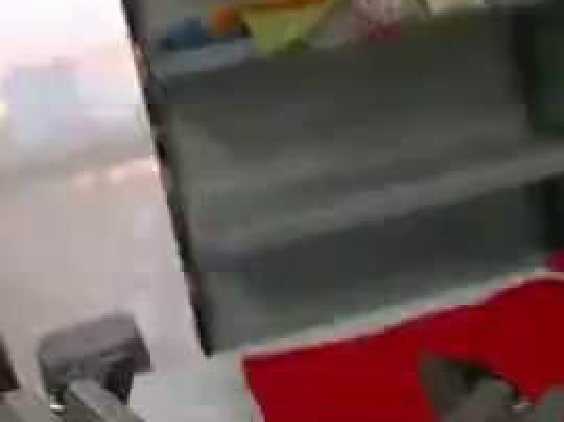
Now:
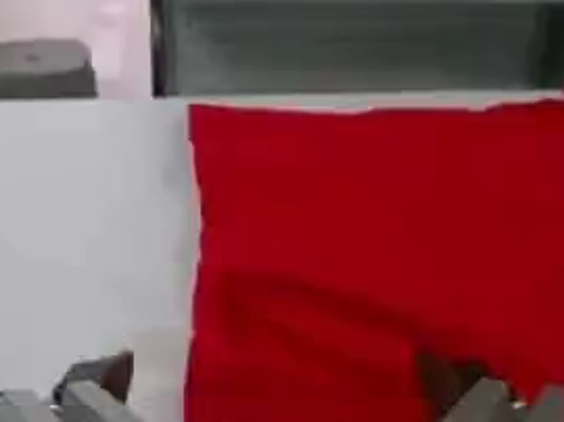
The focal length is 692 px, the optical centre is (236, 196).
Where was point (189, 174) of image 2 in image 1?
[252, 417]
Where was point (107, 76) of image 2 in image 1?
[155, 339]
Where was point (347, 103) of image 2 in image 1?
[369, 324]
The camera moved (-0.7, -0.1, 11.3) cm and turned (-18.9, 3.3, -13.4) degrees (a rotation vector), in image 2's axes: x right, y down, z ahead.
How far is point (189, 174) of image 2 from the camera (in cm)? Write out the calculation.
In image 1: (252, 417)
Lens distortion: small
Without the rotation = (252, 417) rotated by (18.9, -3.3, 13.4) degrees = (189, 177)
Parallax in y = 177 - 174 = 3 px, too small to triangulate
Estimated depth ≈ 43.5 cm
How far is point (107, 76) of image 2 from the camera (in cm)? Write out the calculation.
In image 1: (155, 339)
Lens distortion: small
Without the rotation = (155, 339) rotated by (18.9, -3.3, 13.4) degrees = (111, 83)
Parallax in y = 83 - 76 = 7 px, too small to triangulate
Estimated depth ≈ 181.8 cm
